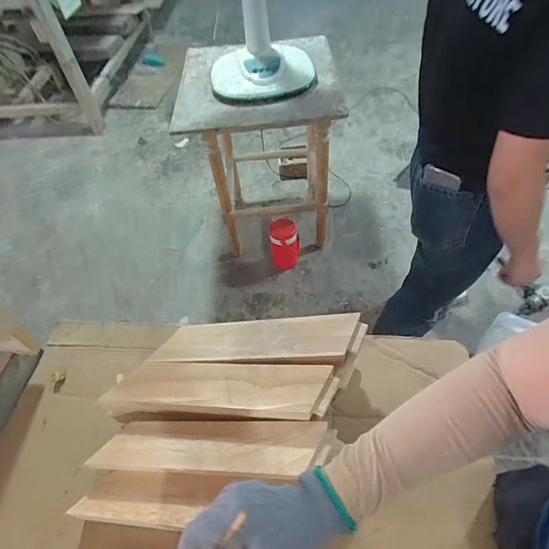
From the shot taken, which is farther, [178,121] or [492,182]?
[178,121]

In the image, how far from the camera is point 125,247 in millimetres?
1901

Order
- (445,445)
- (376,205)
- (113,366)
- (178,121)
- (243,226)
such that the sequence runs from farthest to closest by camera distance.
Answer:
(376,205), (243,226), (178,121), (113,366), (445,445)

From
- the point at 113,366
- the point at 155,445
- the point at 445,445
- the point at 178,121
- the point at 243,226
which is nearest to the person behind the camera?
the point at 445,445

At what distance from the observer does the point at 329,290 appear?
1.603 meters

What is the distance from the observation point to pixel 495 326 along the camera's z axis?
1203mm

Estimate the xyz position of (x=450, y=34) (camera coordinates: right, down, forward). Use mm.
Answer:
(223, -303, 497)

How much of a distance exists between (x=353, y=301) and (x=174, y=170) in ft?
5.035

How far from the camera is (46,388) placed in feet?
2.177

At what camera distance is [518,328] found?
1.192 m

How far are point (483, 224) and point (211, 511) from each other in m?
0.720

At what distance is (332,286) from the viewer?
5.335 ft

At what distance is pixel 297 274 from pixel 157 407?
1.213 m

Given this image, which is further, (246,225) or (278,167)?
(278,167)

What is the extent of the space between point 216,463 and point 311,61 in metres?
1.551

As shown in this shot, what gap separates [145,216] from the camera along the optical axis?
6.810 ft

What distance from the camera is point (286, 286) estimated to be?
1.616 meters

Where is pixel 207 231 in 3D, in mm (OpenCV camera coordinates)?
(-334, -215, 1965)

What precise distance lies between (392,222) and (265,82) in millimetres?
888

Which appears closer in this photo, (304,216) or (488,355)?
(488,355)

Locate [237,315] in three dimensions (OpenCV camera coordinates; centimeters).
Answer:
(-15.2, 16.8, 160.5)

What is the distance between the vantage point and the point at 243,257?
1.749 m

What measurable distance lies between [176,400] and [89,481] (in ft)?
0.657
